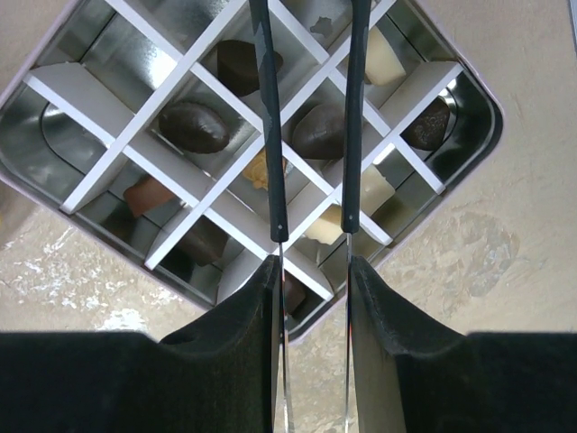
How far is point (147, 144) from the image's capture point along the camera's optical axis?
0.657 ft

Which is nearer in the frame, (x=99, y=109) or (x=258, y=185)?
(x=99, y=109)

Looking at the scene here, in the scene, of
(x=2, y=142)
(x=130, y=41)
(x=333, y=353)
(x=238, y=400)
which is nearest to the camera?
(x=238, y=400)

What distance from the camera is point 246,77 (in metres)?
0.196

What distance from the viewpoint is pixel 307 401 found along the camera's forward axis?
0.318 m

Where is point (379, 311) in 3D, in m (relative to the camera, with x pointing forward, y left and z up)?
(0.088, -0.021, -0.022)

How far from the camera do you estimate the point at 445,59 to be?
0.189 meters

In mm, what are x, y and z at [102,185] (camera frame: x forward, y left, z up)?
(208, 95, 16)

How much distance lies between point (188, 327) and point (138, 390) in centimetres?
4.8

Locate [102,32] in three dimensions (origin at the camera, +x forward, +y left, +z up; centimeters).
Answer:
(20.7, 9.4, 9.3)

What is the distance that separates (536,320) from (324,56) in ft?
0.922

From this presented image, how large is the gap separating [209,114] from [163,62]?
0.129ft

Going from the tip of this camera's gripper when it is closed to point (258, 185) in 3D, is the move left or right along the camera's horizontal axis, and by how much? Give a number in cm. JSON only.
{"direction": "left", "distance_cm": 2.8}

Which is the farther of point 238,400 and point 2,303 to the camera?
point 2,303

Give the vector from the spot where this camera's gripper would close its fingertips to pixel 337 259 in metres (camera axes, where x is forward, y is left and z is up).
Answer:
(0.102, -0.021, -0.010)

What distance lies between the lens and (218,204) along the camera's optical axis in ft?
0.693

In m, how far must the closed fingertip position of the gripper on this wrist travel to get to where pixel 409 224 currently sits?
0.084

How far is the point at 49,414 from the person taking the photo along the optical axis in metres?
0.031

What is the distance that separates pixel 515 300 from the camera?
11.77 inches

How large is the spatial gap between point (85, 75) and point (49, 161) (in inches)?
1.94

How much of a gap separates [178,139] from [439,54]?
140 millimetres

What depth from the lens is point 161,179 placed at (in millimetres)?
192

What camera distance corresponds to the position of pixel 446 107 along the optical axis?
21.9 cm

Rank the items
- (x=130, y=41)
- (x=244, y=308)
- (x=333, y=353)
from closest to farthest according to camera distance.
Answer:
(x=244, y=308)
(x=130, y=41)
(x=333, y=353)

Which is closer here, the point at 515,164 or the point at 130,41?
the point at 130,41

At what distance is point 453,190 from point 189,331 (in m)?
0.162

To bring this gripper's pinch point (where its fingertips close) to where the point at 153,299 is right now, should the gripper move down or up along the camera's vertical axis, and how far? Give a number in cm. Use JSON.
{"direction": "down", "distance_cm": 3.8}
